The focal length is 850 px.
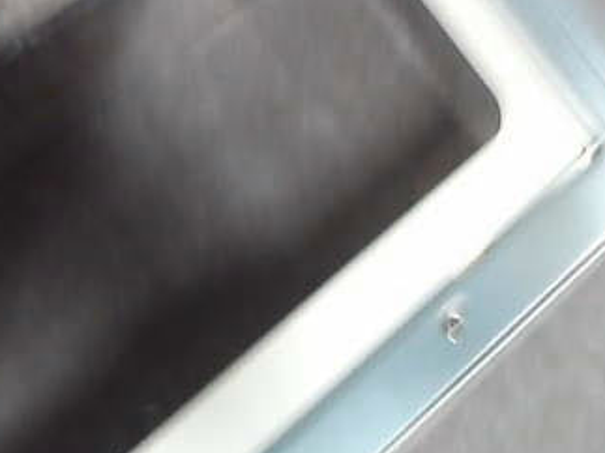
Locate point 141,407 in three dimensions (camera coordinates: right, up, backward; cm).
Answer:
(-4.3, -4.9, -22.8)

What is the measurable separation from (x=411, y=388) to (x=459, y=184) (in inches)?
2.13

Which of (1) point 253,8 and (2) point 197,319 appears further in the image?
(1) point 253,8

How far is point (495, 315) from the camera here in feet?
0.691

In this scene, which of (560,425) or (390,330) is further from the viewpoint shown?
(560,425)

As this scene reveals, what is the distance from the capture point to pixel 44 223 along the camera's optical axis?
0.765 ft

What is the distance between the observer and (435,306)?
0.684 feet

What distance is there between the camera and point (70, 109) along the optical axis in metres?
0.241

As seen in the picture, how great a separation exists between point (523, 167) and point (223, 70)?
0.091m

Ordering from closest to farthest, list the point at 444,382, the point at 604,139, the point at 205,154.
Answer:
1. the point at 444,382
2. the point at 604,139
3. the point at 205,154

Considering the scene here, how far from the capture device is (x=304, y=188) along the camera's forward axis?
0.822 ft

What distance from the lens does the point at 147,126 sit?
0.244 m

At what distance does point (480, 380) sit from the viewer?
251mm

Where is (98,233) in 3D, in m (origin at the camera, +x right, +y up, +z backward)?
(-0.055, -0.002, -0.235)

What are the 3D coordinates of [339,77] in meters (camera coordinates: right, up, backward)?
(0.011, 0.044, -0.260)

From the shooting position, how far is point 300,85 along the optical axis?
0.256m

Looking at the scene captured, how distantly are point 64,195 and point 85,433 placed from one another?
0.064 metres

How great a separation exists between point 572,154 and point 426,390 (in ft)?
0.246

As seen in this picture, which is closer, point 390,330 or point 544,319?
point 390,330

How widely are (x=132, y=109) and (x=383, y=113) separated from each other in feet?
0.241

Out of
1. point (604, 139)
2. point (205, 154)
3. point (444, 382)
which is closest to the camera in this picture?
point (444, 382)

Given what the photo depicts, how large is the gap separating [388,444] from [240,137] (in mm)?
100

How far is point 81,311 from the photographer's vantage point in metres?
0.230
